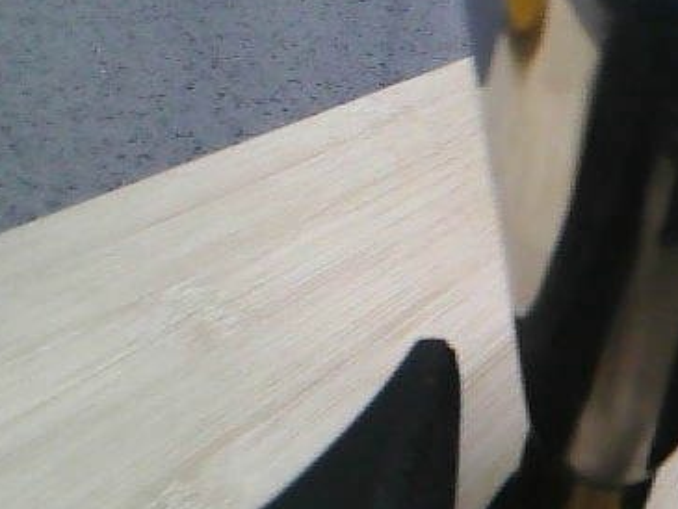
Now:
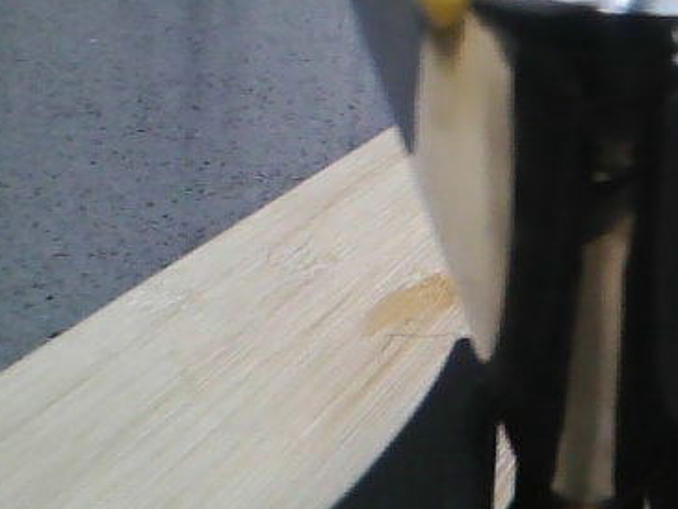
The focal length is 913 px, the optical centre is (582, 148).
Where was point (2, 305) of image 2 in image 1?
[246, 110]
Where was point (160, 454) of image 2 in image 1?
[378, 216]
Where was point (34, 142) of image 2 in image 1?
out of view
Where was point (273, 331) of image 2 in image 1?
[476, 146]
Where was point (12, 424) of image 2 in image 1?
[257, 176]
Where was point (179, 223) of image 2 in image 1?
[392, 72]
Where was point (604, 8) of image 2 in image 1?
moved
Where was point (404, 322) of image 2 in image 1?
hidden
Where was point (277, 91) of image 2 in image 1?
out of view
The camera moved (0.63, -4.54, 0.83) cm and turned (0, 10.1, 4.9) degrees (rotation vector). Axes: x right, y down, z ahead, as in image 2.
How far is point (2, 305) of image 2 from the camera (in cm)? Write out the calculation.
Same point in image 1: (246, 110)
Lens distortion: too large to triangulate
Depth by eye: about 26.4 cm
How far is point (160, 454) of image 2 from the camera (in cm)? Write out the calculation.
Same point in image 1: (378, 216)
Lens distortion: small
With the camera's turn undone = (378, 216) rotated by (0, -10.1, -4.9) degrees = (208, 245)
Parallax in y = 245 - 454 = -209 px
Pixels from centre = 245 - 148 = 97 px
Depth = (focal length * move down - pixels from centre * move ahead) / parallax = (913 * (-4.54) - 97 * 0.83) / (-209) = (-4145.02 - 80.51) / (-209) = -4225.53 / (-209) = 20.2 cm
